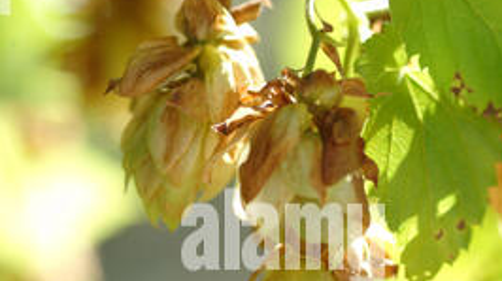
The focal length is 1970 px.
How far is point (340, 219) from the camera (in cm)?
26.2
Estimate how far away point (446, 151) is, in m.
0.276
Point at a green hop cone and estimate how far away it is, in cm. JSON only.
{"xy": [189, 104], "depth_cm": 27.8}
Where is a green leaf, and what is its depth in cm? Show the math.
Position in the image: (425, 157)
Edge pixels: (391, 29), (451, 261)
Span in pixels = √((451 − 391)² + (261 − 29)²) = 240 px
Physical span ≈ 3.4 cm
Depth = focal length × physical span ÷ span in pixels = 1970 × 3.4 ÷ 240 = 27.9 cm
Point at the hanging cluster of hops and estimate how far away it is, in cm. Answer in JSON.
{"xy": [278, 181], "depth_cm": 26.4}
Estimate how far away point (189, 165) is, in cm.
27.7
